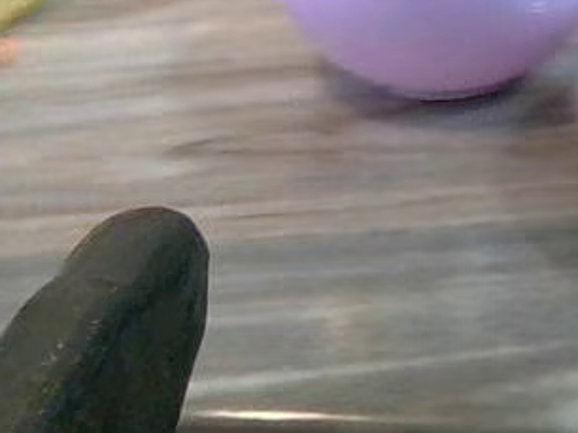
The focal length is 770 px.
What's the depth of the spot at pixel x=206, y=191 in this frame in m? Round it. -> 0.27
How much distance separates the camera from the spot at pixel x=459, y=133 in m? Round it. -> 0.27
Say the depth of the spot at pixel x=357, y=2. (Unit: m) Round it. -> 0.25
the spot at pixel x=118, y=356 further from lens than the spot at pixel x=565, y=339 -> No.
